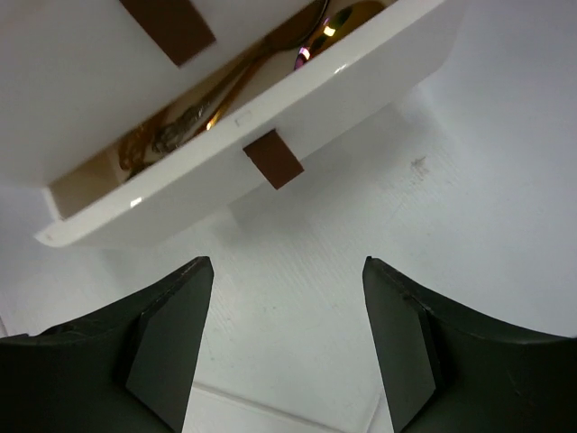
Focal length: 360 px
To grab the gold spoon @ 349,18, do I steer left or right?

right

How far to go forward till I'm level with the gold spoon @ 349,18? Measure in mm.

around 155 mm

